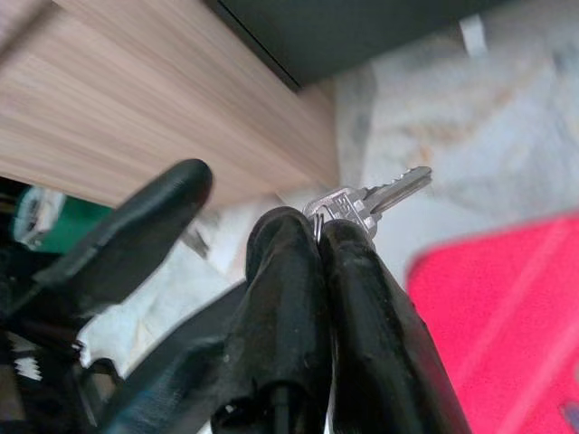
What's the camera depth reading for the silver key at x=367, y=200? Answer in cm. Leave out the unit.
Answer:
12.4
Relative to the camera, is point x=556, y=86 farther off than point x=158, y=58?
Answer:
Yep.
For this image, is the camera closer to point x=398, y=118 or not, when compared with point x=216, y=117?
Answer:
Nope.
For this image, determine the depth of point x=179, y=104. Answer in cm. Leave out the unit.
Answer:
58.5
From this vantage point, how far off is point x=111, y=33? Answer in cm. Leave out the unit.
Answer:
46.1
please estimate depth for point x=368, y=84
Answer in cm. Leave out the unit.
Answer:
98.7
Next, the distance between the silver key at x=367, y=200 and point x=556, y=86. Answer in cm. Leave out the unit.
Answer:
87.4
